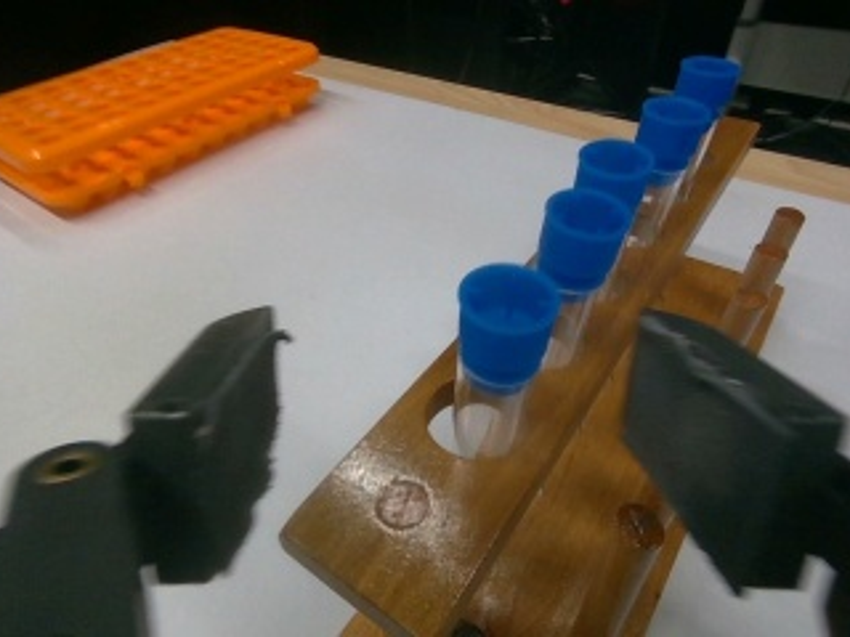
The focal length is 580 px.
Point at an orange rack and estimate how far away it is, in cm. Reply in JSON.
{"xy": [81, 136], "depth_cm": 35.2}
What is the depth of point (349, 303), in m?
0.291
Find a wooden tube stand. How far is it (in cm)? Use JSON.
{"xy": [447, 540], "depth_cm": 10.6}
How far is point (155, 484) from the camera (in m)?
0.068
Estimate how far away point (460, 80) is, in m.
1.573
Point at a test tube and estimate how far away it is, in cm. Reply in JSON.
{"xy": [506, 295], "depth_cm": 8.8}
